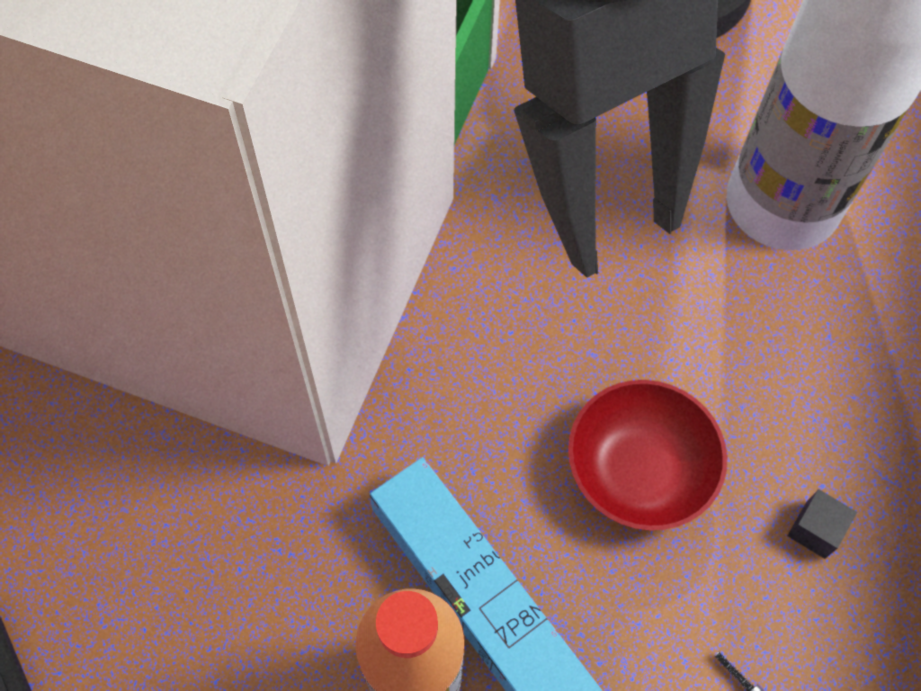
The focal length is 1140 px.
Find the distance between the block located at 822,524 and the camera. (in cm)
73.3 cm
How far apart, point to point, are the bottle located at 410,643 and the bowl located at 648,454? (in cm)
28.3 cm
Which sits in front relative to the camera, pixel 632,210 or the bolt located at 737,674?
the bolt located at 737,674
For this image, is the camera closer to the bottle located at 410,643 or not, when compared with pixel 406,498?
yes
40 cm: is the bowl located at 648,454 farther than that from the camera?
yes
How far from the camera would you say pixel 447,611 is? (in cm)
60.0 cm
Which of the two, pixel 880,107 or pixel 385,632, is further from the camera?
pixel 880,107
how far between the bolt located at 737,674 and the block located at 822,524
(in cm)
11.0 cm
